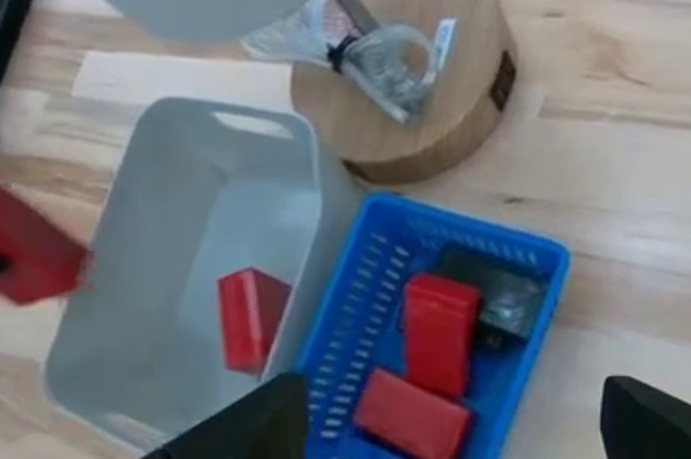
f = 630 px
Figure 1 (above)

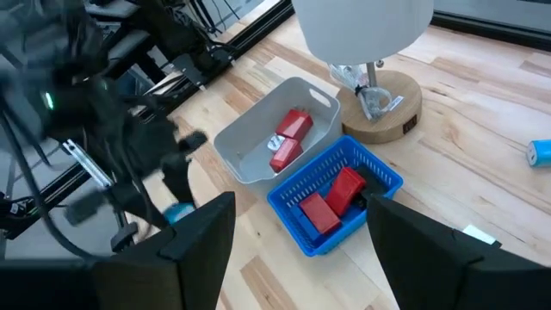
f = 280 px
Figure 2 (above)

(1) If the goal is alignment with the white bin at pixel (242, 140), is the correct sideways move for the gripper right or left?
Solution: left
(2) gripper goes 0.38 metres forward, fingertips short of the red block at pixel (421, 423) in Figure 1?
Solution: no
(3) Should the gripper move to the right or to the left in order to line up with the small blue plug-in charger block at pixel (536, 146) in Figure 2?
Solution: right
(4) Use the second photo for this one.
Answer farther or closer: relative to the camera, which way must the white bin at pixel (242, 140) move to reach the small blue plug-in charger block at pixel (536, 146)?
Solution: closer
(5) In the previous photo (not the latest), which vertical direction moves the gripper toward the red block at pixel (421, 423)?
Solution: down
